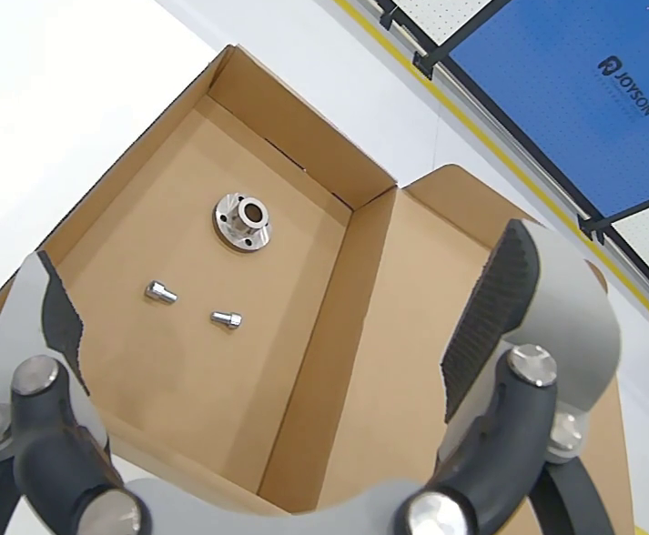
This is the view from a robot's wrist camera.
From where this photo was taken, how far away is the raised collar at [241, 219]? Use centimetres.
approx. 34.5 cm
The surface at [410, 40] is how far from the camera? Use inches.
approx. 64.2 in
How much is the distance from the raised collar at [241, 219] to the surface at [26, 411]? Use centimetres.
approx. 27.9 cm
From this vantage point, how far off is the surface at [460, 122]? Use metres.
approx. 1.796 m
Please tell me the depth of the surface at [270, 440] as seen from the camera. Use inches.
approx. 12.9 in
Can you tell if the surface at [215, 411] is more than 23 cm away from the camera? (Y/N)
Y
